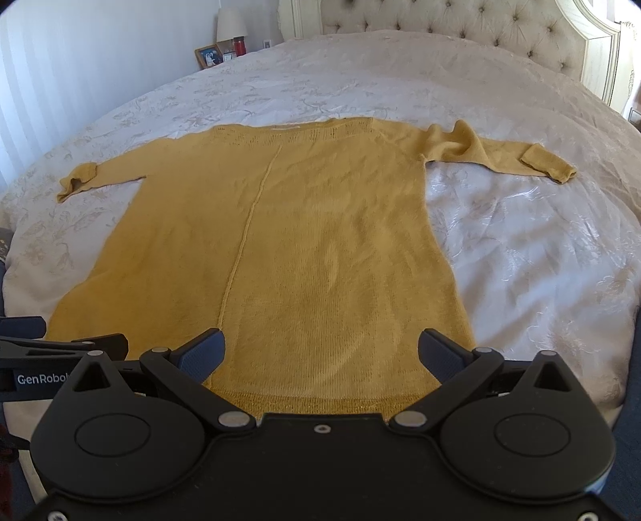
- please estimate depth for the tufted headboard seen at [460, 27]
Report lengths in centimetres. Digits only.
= 87.1
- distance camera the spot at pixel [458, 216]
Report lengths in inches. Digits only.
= 11.4
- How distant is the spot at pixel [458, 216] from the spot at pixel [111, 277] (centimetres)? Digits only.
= 37.2
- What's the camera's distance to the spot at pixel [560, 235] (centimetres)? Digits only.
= 25.0
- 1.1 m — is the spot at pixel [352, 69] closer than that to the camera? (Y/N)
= Y
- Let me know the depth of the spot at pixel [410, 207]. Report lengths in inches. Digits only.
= 11.8
